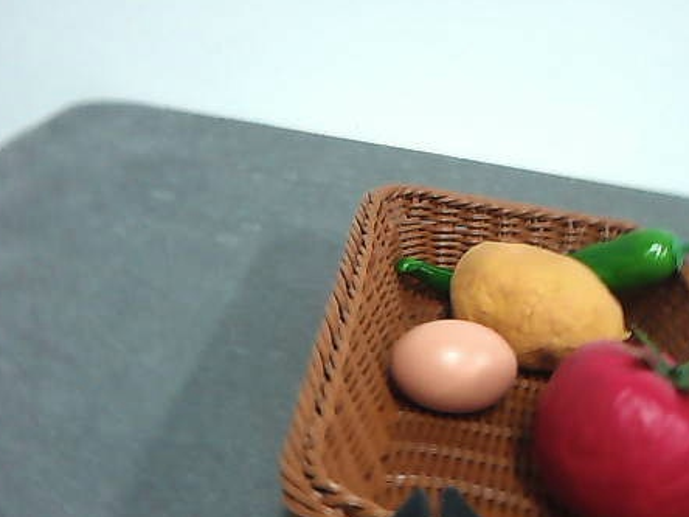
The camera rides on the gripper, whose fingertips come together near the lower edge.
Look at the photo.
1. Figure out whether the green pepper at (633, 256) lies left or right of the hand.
right
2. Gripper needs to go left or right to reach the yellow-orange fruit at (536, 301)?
right
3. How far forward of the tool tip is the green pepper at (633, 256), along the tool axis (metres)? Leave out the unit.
0.285
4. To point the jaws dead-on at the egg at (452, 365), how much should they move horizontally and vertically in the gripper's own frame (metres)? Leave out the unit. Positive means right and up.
(0.006, -0.049)
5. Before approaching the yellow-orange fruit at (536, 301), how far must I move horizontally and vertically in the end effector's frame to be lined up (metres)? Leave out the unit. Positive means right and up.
(0.048, -0.032)
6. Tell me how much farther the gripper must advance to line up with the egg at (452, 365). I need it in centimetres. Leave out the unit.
18.3
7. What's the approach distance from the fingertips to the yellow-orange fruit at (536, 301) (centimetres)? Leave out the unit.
22.5
